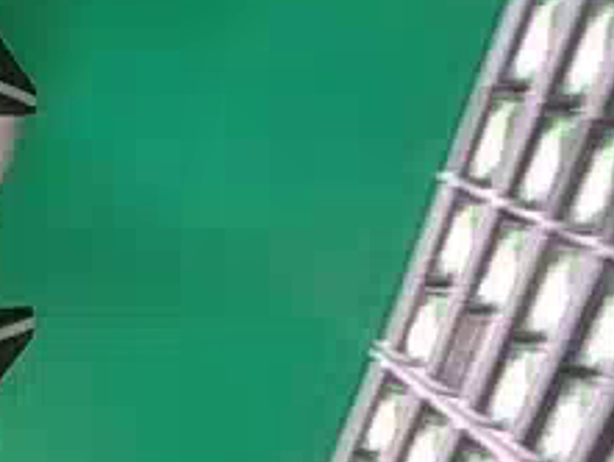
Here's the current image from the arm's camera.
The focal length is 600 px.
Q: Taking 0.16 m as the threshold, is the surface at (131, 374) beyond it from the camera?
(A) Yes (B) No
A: (A)
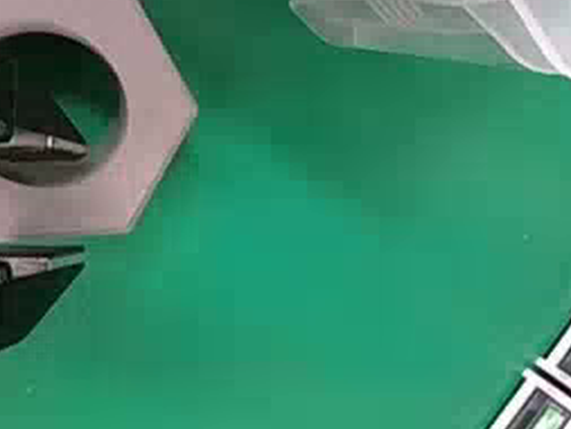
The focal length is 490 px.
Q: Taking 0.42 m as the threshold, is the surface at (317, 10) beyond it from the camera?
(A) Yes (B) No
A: (B)
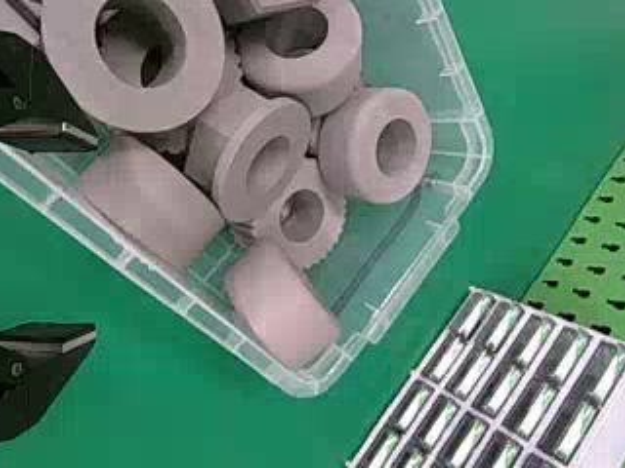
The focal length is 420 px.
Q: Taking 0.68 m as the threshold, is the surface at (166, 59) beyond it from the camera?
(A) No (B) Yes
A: (A)
